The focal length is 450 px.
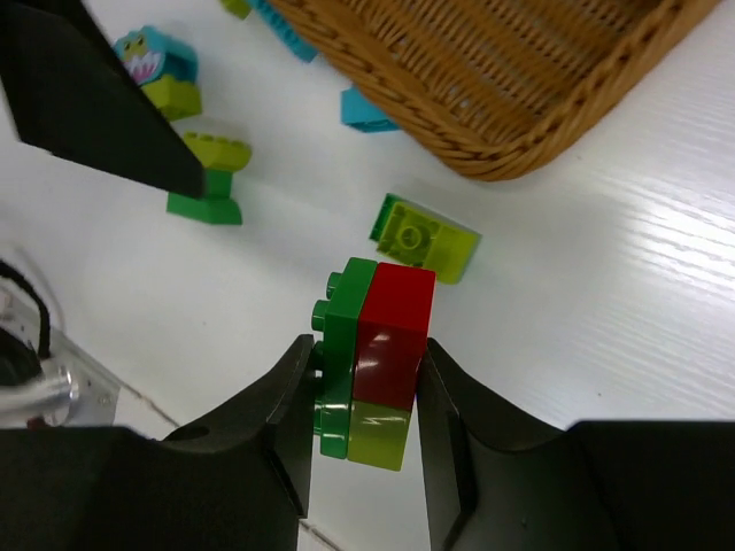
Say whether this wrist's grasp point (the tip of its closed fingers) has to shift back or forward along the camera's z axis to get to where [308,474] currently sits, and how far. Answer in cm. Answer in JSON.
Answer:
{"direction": "back", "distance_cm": 3.3}

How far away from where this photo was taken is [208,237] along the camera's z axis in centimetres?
36.5

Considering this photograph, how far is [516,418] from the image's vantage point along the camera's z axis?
0.082m

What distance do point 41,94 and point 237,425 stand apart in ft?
0.524

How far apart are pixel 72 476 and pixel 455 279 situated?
0.238 m

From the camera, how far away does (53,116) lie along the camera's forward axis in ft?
0.552

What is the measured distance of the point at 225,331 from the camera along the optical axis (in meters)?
0.367

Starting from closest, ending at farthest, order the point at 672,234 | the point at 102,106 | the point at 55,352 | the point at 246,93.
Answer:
the point at 102,106, the point at 672,234, the point at 246,93, the point at 55,352

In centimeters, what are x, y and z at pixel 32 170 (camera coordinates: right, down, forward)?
(-35.8, -11.5, 46.6)

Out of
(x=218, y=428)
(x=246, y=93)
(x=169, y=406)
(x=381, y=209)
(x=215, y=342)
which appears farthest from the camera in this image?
(x=169, y=406)

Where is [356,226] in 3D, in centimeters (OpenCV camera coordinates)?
(-1.3, -3.6, 30.4)

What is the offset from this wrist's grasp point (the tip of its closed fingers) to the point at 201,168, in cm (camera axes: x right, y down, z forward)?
(-6.7, -6.6, 3.0)

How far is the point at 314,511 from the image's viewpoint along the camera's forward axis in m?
0.344

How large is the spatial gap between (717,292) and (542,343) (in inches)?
3.45

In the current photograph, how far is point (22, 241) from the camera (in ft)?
1.599

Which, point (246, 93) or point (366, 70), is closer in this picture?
point (366, 70)

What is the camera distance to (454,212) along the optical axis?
27.4 cm

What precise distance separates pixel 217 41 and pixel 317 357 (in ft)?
1.013

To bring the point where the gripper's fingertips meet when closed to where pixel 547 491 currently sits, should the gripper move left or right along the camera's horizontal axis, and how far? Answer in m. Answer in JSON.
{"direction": "right", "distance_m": 0.021}

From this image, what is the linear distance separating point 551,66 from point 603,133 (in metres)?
0.045

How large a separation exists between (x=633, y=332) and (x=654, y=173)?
0.082m

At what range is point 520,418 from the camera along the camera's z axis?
82 mm

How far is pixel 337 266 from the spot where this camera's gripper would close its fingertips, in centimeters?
17.0

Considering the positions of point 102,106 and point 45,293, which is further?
point 45,293

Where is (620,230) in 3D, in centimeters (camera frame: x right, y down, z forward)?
(12.8, -2.7, 23.5)

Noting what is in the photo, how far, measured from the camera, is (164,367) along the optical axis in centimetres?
40.5

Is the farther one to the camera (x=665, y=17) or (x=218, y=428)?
(x=665, y=17)
